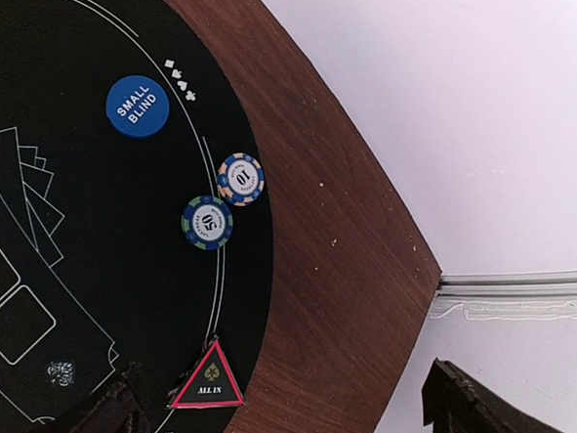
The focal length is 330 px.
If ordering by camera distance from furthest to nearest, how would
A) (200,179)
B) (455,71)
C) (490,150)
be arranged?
(490,150) → (455,71) → (200,179)

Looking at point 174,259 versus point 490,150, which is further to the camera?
point 490,150

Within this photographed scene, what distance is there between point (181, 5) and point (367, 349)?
1.319 ft

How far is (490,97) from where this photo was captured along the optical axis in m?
0.275

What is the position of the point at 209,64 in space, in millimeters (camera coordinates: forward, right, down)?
(257, -67, -129)

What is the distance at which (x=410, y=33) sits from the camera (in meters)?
0.272

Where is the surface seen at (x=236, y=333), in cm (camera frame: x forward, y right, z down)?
(25.0, -4.1, 9.3)

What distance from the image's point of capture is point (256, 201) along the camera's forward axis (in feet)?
0.899

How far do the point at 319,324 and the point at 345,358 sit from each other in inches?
2.30

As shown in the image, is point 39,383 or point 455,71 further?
point 455,71

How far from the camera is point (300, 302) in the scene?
296 millimetres

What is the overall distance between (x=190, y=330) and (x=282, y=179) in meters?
0.153

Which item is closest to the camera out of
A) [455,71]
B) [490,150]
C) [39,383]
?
[39,383]

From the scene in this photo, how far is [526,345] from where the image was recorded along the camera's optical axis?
0.355 m

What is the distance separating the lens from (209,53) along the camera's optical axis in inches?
10.13

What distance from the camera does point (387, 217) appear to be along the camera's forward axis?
15.56 inches

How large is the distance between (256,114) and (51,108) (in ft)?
0.566

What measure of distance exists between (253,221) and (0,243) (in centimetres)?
19.2

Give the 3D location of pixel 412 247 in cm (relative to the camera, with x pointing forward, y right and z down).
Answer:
(42.8, 16.8, 4.3)

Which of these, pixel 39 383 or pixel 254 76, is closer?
pixel 39 383

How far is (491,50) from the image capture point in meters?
0.241

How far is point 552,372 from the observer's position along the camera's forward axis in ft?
0.990

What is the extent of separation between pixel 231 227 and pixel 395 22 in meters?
0.244
